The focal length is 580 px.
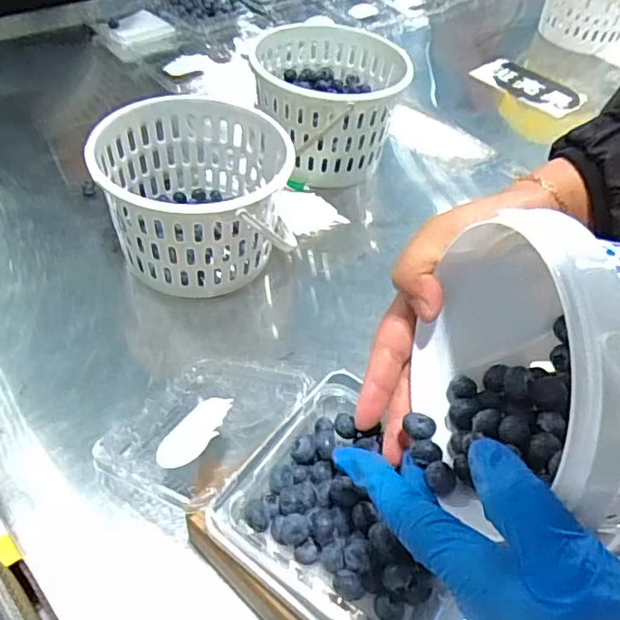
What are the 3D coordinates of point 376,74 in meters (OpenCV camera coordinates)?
(0.082, -0.289, 0.713)

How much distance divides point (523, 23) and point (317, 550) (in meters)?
1.129

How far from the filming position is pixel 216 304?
545 mm

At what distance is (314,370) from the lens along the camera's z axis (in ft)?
1.633

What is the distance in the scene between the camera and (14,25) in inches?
36.10

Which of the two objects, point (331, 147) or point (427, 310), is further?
point (331, 147)

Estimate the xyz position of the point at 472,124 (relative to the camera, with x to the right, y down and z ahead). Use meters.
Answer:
(0.229, -0.261, 0.817)

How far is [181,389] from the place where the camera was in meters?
0.445

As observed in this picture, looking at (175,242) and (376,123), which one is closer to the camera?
(175,242)

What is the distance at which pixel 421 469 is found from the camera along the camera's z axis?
0.274m

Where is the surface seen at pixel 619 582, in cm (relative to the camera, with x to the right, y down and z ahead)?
(8.9, 7.9, 16.8)

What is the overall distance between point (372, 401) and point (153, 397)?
21.4cm

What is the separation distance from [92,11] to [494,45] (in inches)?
27.66

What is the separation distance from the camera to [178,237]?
479 mm

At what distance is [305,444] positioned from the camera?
328 mm

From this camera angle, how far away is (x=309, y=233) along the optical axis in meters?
0.621

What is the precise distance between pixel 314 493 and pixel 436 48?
919 millimetres

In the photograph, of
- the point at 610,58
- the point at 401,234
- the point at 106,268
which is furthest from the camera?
the point at 610,58

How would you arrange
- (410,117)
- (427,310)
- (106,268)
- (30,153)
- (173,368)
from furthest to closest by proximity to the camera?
(410,117), (30,153), (106,268), (173,368), (427,310)

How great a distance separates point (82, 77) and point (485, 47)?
0.692 meters

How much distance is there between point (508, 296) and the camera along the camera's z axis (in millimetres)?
302

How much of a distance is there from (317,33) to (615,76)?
1.820 feet

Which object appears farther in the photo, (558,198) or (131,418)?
(131,418)
